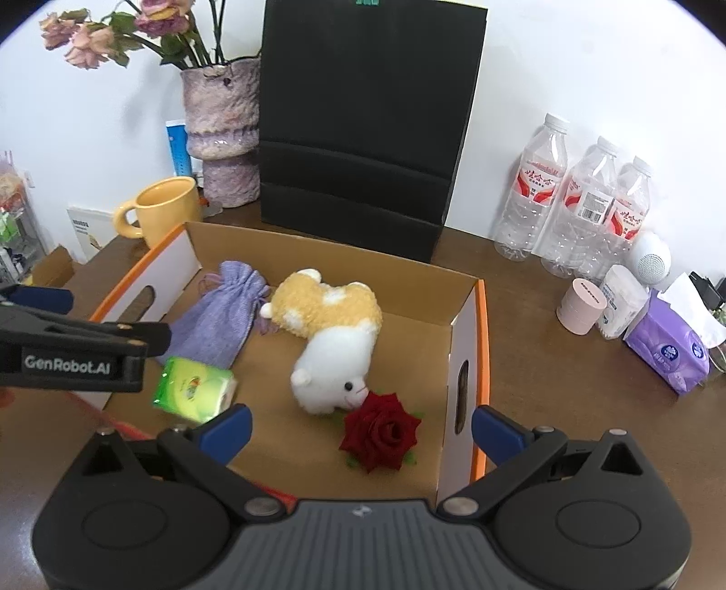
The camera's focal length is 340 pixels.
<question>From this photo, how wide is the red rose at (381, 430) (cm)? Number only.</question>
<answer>5.2</answer>
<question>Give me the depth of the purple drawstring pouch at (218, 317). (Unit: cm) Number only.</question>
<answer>29.9</answer>
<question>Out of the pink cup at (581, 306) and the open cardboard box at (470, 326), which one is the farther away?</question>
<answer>pink cup</answer>
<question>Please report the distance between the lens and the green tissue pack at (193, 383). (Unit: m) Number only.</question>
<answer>0.253</answer>
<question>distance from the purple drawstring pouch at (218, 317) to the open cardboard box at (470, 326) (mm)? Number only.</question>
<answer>234</answer>
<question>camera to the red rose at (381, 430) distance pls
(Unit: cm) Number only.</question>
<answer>23.6</answer>
